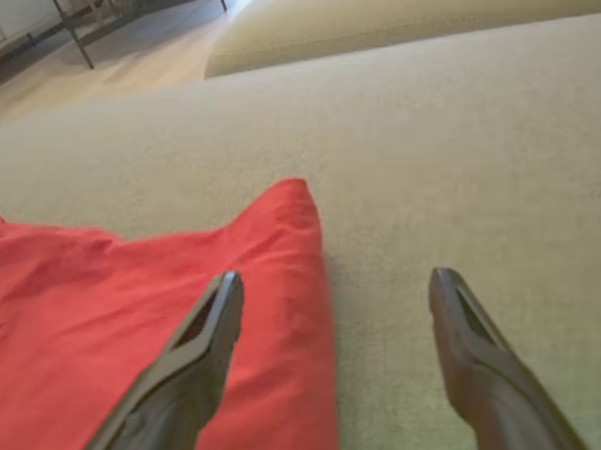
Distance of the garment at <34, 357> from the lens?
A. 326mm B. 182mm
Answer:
B
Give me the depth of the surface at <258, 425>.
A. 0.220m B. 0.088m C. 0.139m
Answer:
C
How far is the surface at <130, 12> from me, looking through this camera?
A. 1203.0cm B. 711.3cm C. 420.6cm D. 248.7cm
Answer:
D
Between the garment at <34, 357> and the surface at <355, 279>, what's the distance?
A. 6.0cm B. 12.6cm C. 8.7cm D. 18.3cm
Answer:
B
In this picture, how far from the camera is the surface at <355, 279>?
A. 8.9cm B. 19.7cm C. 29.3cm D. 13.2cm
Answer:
B
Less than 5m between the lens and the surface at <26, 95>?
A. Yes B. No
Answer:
A
